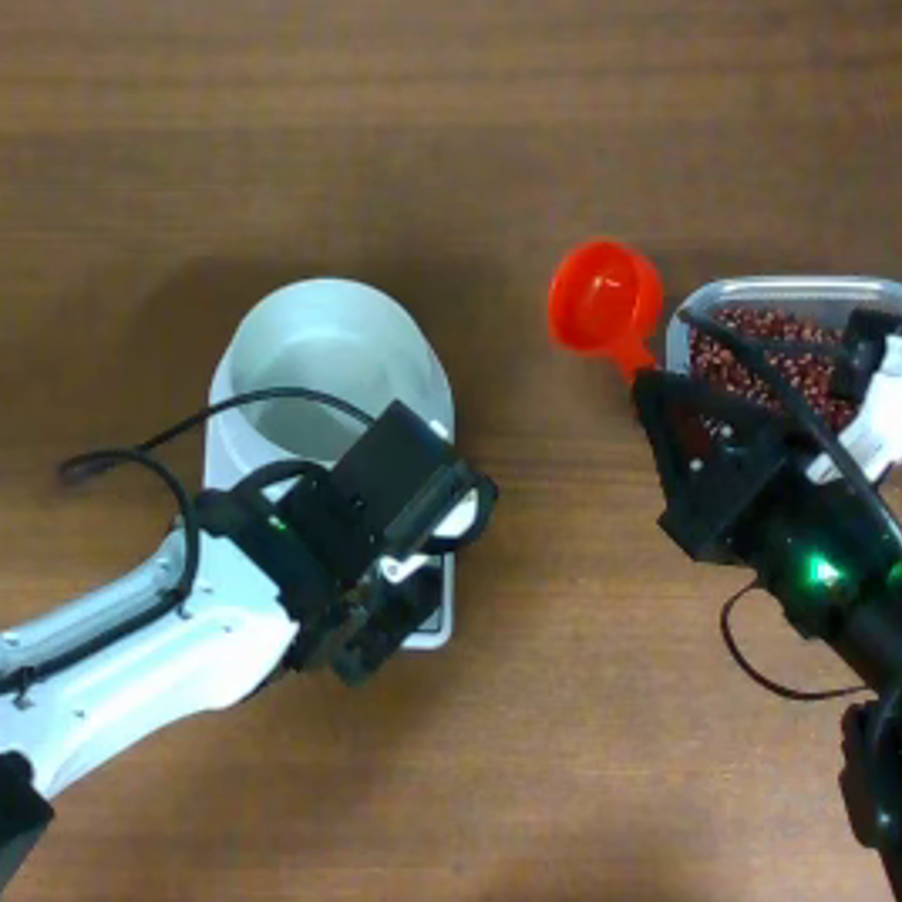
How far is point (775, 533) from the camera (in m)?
0.670
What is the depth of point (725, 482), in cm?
69.4
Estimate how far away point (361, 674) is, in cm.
81.0
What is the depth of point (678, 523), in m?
0.682
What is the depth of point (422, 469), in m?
0.685
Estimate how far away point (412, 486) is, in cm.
68.5
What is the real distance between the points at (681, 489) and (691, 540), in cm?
4.6
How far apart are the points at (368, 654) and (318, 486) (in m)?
0.149
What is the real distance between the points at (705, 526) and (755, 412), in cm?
6.2
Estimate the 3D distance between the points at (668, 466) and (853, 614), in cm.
11.6
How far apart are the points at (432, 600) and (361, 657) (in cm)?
4.8
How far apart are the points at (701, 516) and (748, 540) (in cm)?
2.8
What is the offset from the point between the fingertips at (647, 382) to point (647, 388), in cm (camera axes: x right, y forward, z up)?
-0.1, -0.5, -0.3
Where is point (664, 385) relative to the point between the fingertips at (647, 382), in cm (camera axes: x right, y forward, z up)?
0.5, -1.2, -0.2
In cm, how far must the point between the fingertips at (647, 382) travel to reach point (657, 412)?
2.0
